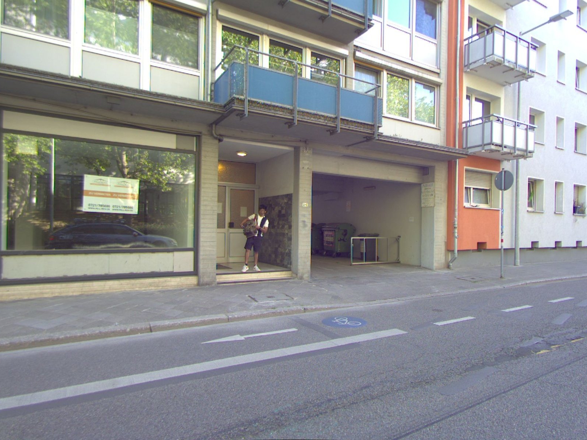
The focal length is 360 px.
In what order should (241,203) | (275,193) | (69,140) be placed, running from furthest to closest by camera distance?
(241,203), (275,193), (69,140)

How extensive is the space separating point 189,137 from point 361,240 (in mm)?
8372

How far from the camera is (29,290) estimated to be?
22.0 feet

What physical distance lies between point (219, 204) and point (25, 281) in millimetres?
5319

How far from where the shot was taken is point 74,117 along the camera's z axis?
7042 mm

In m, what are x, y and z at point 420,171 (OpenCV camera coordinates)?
(4.44, -1.61, 12.57)

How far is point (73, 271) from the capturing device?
278 inches

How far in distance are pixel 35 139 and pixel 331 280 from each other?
713 cm

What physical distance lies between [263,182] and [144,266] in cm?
463

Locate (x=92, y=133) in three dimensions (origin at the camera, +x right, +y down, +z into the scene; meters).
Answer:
(-3.99, -1.65, 7.23)

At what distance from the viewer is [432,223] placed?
1205cm

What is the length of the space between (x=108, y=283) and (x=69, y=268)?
741 millimetres

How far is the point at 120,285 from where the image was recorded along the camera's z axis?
743 centimetres

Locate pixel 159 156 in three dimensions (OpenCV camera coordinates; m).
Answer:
(-3.25, -1.48, 8.81)

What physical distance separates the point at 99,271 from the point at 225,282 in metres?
2.57

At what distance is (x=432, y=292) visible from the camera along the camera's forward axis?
8.49 m

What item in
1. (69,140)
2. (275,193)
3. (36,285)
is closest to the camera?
(36,285)

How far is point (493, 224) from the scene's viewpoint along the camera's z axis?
1350cm

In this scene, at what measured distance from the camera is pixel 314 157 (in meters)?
10.4

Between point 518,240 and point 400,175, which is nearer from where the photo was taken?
point 400,175

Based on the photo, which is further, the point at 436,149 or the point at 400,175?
the point at 400,175

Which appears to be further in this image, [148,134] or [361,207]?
[361,207]

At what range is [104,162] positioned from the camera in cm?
1260
